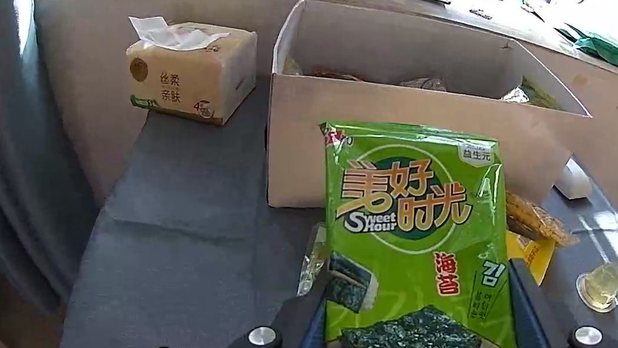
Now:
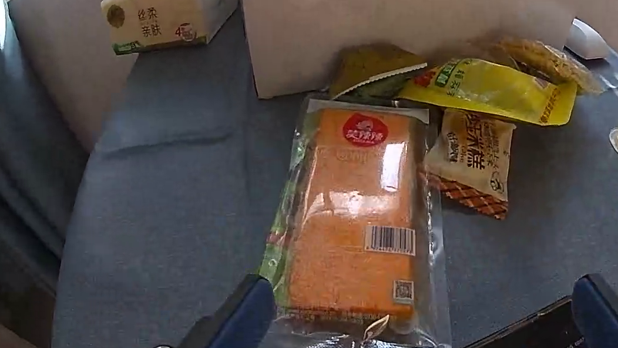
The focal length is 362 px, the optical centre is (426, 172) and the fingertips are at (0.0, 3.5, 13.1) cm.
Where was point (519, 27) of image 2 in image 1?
[515, 176]
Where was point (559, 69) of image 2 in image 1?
[542, 229]
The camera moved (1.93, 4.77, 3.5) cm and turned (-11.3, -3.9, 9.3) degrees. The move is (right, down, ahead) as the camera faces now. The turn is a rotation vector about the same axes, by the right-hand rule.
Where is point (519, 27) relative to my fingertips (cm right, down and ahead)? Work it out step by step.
Same point in image 1: (515, 176)
Lens distortion: too large to triangulate
Depth by eye ≈ 28.8 cm
Right of the camera ≈ 8.0 cm
Down from the camera ≈ -12.5 cm
From the fingertips = (right, down, depth) - fingertips = (8.0, -12.5, 28.8) - (0.0, 3.5, 13.1) = (8.0, -16.0, 15.7) cm
Would closing now pinch that exact spot? no
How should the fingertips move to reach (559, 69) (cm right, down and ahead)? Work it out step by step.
Same point in image 1: (542, 229)
Lens distortion: too large to triangulate
Depth by eye ≈ 23.6 cm
Right of the camera ≈ 9.4 cm
Down from the camera ≈ -7.2 cm
From the fingertips = (right, down, depth) - fingertips = (9.4, -7.2, 23.6) - (0.0, 3.5, 13.1) = (9.4, -10.7, 10.5) cm
Would closing now pinch that exact spot? no
